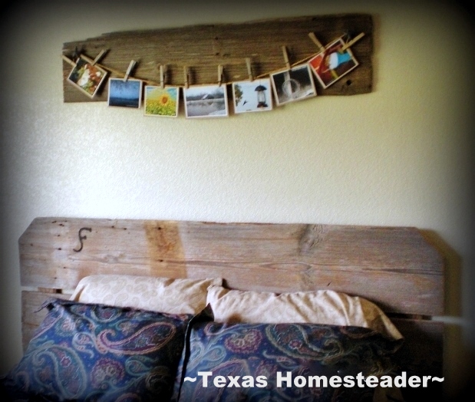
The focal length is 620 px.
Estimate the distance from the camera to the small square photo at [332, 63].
2.19 m
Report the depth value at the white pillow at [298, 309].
2.11 m
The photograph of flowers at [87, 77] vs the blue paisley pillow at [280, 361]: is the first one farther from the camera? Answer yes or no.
yes
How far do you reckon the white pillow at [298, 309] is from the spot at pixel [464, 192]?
0.71 m
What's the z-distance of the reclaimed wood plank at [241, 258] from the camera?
2.28 m
